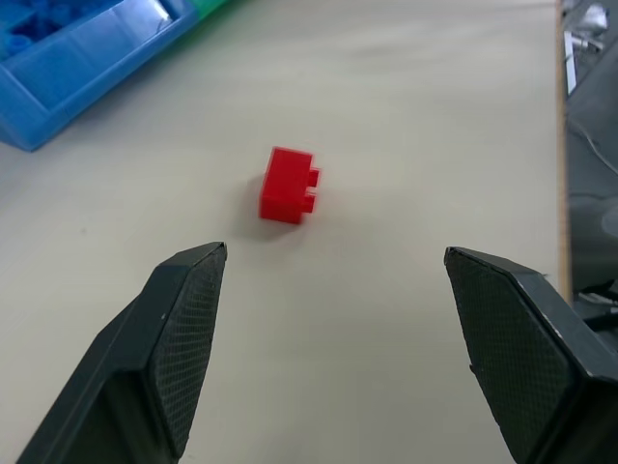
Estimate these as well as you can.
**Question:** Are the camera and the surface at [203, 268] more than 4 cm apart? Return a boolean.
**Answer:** True

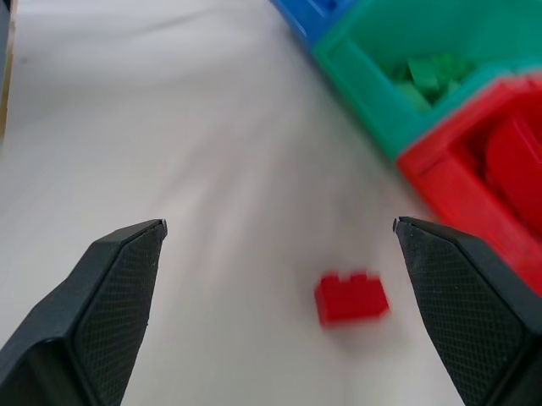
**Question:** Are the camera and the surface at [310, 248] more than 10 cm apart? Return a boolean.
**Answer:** True

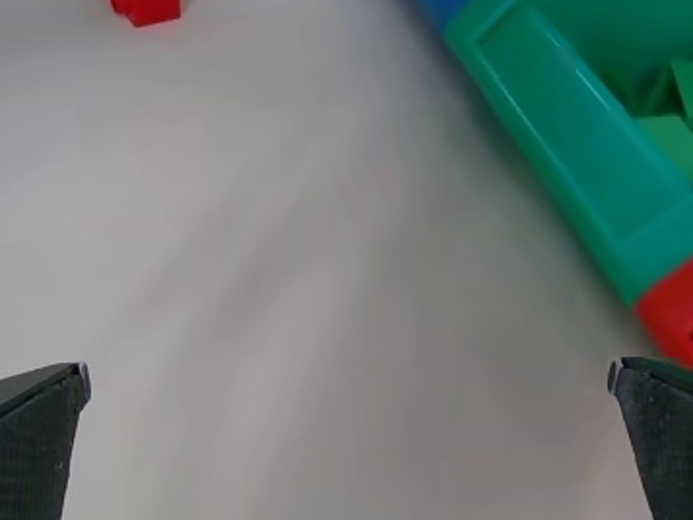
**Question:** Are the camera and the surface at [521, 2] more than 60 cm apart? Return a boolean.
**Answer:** False

